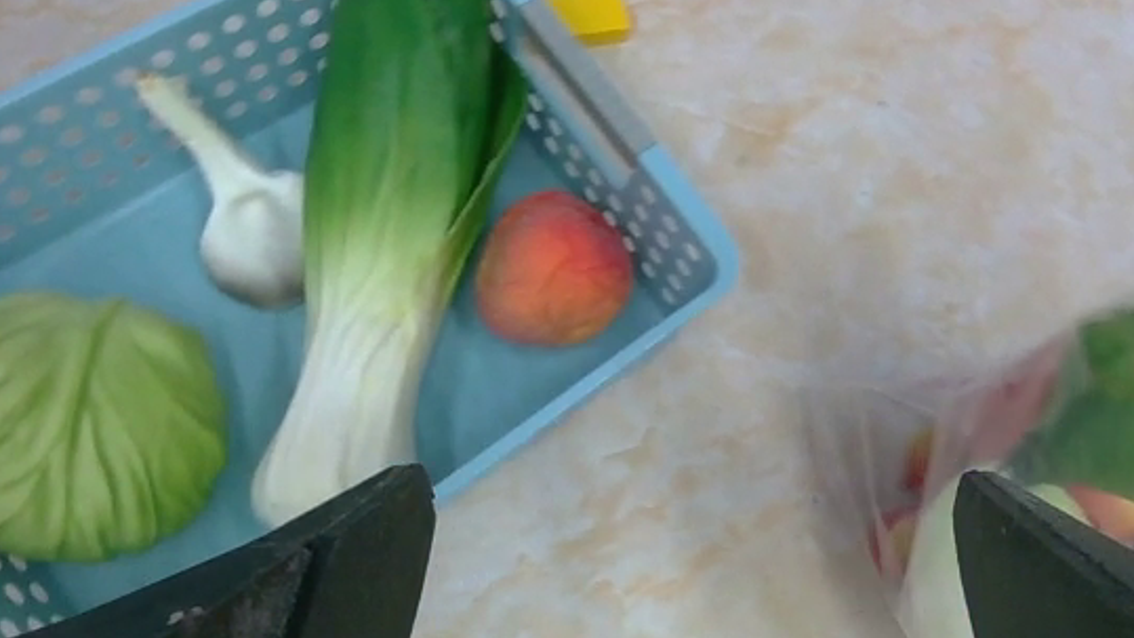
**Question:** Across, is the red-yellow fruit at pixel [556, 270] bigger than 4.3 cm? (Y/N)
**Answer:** Y

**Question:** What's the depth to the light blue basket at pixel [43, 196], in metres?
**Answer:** 0.363 m

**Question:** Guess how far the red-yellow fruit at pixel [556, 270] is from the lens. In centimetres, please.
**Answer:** 35.9 cm

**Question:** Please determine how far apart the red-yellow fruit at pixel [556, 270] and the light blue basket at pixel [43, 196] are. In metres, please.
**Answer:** 0.211 m

